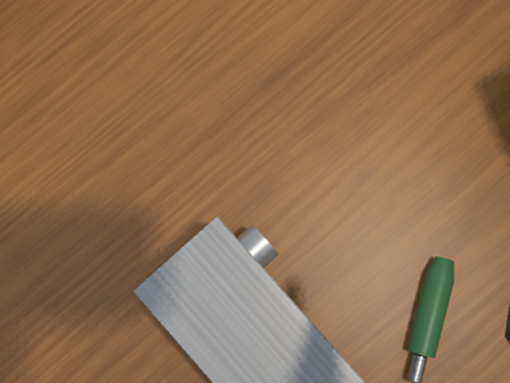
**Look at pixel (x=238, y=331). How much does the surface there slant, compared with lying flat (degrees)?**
0°

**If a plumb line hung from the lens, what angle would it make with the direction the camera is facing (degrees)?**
6°

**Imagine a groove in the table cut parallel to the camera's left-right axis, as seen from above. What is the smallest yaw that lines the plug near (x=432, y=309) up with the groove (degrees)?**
74°

